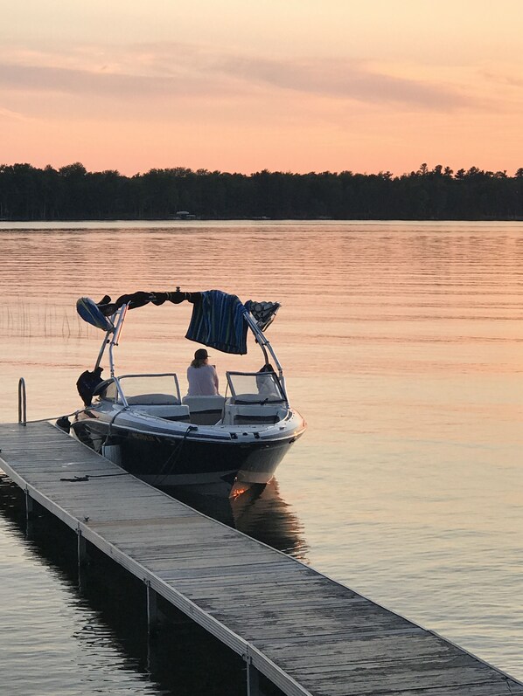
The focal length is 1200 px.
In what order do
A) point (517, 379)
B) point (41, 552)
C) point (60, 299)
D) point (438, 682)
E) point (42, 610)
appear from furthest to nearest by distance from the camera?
1. point (60, 299)
2. point (517, 379)
3. point (41, 552)
4. point (42, 610)
5. point (438, 682)

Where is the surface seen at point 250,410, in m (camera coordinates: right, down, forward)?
(-0.18, 1.01, 19.28)

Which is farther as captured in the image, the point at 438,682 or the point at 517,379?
the point at 517,379

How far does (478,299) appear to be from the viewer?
6556 centimetres

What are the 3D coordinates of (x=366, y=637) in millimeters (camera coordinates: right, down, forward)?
(939, 2601, 10789)

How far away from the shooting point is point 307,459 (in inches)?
901

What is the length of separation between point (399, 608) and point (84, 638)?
12.2 ft

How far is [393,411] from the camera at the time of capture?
28438mm

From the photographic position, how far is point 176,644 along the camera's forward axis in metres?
12.8

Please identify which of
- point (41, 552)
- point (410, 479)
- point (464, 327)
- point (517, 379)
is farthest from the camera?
point (464, 327)

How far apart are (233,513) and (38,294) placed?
1883 inches

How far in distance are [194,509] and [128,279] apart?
62.2 meters

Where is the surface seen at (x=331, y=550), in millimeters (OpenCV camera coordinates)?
(985, 2838, 16797)

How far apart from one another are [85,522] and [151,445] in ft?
11.2

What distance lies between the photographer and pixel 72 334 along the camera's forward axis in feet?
150

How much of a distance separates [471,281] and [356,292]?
13.2 m

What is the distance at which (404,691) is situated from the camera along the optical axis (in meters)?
9.61

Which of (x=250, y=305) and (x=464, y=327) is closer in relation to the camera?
(x=250, y=305)

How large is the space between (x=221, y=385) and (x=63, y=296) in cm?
3221

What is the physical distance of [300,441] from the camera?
24.4 meters

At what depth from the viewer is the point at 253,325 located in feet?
68.8

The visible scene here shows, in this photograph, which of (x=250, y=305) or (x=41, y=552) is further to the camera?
(x=250, y=305)

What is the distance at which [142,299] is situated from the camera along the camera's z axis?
21.3 m
